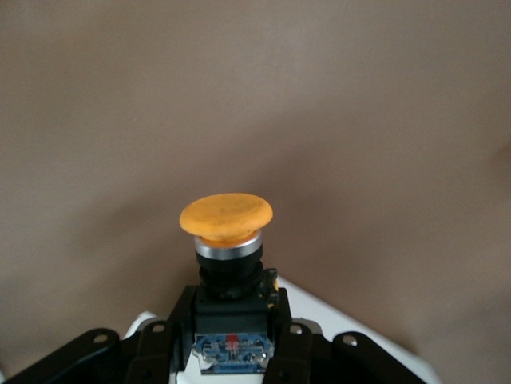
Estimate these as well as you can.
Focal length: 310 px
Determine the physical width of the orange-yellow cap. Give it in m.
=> 0.039 m
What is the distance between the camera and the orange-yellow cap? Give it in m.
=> 0.129 m
